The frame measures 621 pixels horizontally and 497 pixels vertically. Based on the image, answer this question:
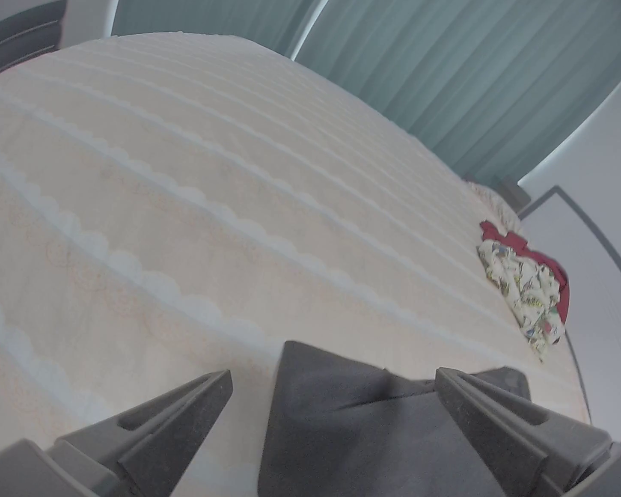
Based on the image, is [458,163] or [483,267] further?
[458,163]

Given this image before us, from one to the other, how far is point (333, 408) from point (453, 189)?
852 millimetres

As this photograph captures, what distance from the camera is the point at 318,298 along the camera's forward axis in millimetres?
167

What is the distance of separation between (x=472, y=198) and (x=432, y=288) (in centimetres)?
87.8

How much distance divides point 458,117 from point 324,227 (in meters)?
1.522

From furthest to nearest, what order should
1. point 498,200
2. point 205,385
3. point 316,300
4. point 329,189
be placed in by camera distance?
point 498,200, point 329,189, point 316,300, point 205,385

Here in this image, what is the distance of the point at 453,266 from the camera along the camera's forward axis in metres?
0.318

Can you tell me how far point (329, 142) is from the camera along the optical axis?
372 mm

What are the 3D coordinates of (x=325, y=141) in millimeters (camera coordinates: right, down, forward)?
(23, -187, 367)

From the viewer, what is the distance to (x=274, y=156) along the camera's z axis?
262 mm

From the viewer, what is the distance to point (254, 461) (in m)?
0.083

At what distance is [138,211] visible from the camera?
13.9 cm

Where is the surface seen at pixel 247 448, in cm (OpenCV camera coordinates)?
(-3.5, 10.1, 8.6)

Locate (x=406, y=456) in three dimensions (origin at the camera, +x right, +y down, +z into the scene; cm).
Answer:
(5.4, 12.3, 9.0)

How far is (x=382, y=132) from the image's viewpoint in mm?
674

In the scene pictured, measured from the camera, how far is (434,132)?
1.228 metres

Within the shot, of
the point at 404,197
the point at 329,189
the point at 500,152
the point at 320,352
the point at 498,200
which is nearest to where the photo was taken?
the point at 320,352

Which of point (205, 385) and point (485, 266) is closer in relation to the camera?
point (205, 385)

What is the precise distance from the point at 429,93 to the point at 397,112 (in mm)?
232

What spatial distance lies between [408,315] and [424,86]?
57.56 inches

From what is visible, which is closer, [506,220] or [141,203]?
[141,203]

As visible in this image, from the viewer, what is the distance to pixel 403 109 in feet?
3.889

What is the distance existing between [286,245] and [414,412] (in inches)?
6.24
